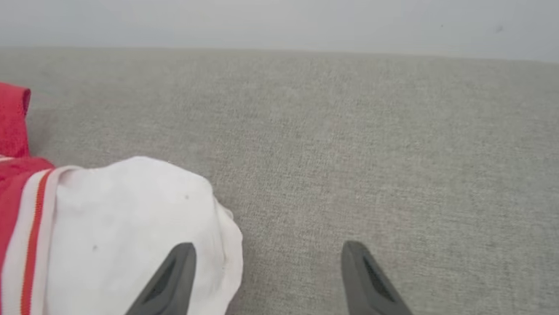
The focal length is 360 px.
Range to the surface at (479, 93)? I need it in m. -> 0.270 m
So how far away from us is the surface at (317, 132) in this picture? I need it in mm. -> 243 mm
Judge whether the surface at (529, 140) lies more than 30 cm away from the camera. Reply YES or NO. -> NO
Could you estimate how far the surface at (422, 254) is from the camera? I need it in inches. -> 6.9 in
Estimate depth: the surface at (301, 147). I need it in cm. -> 23.2 cm
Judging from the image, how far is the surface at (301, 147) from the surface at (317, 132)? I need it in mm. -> 18 mm
